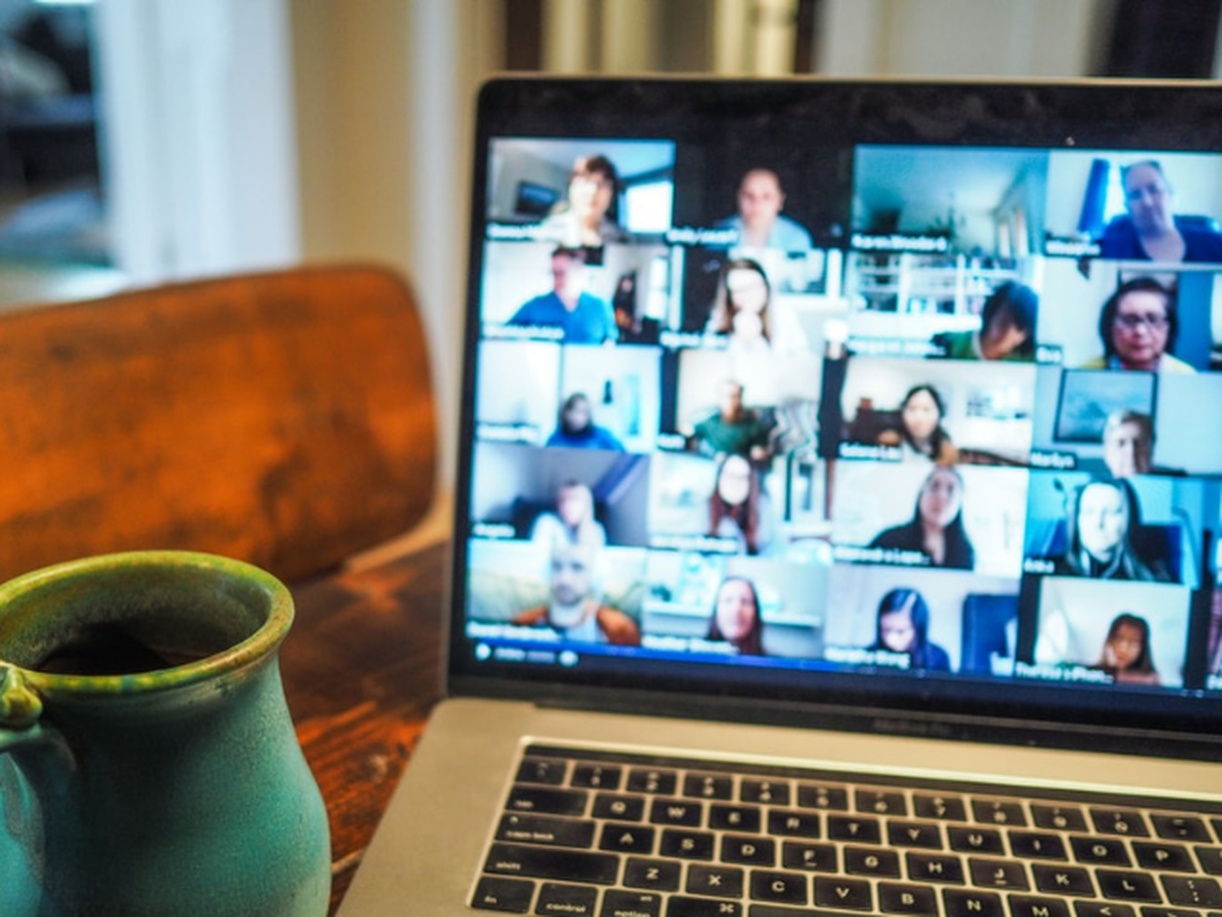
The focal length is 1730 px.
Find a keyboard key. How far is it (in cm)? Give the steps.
Location: (552, 864)
Edges: (487, 858), (617, 870)
Span in pixels = √((617 − 487)² + (870 − 858)²) = 131 px
Real span ≈ 3.9 cm
Depth = focal length × real span ÷ span in pixels = 1730 × 3.9 ÷ 131 = 51.5 cm
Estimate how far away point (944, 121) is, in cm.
57.4
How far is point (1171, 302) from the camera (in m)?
0.568
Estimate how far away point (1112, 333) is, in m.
0.570
